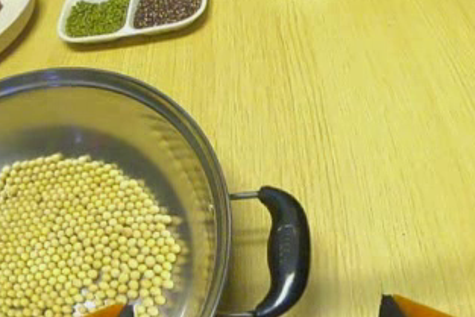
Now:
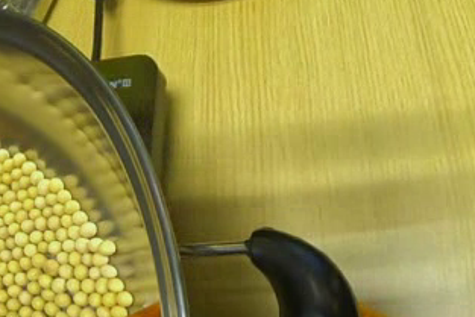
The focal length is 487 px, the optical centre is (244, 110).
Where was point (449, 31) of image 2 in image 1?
hidden
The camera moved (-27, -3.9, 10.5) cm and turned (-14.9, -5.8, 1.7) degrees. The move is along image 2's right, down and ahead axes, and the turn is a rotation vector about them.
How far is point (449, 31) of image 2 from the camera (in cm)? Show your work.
Same point in image 1: hidden, so can't triangulate
Depth ≈ 30.3 cm
